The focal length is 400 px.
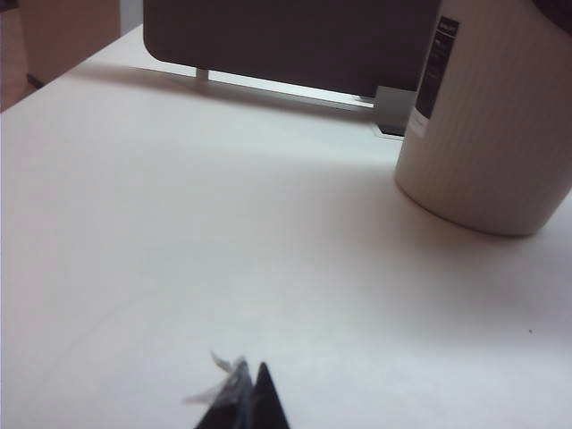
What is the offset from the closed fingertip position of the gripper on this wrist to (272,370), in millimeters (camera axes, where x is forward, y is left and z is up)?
(163, 4, -60)

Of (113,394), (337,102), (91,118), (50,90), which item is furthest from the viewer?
(337,102)

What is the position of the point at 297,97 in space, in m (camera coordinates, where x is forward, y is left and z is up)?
(0.752, -0.007, 0.218)

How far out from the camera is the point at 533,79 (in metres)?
0.36

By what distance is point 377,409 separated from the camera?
0.25 m

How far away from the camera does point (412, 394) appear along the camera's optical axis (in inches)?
10.33

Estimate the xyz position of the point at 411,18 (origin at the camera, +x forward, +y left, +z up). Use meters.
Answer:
(0.689, -0.199, 0.333)

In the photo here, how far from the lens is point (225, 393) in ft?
0.79

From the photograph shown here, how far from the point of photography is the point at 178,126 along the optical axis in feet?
1.81

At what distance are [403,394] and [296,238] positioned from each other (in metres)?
0.17

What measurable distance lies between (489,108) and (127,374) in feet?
1.23

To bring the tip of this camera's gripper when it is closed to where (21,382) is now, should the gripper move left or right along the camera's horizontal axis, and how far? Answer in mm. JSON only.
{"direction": "left", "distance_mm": 141}

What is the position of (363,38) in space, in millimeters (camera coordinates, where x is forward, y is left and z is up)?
(704, -120, 305)

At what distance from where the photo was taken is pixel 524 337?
0.33 metres

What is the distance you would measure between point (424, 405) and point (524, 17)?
319 millimetres

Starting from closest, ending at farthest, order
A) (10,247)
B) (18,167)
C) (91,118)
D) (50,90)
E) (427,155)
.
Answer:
(10,247) < (18,167) < (427,155) < (91,118) < (50,90)

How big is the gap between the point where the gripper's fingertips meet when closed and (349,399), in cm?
17.8

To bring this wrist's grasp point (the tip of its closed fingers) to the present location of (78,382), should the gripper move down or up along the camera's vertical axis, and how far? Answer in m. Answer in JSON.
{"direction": "down", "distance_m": 0.056}

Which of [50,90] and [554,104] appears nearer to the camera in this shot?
[554,104]

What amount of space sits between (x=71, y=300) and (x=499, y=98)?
15.55 inches

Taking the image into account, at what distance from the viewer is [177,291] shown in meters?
0.30

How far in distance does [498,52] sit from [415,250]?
196mm

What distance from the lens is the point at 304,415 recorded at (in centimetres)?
23.7

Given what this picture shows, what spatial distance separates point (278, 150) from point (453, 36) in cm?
24.5

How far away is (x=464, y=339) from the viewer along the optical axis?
0.31 m

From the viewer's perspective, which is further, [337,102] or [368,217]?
[337,102]

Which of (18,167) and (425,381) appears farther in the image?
(18,167)
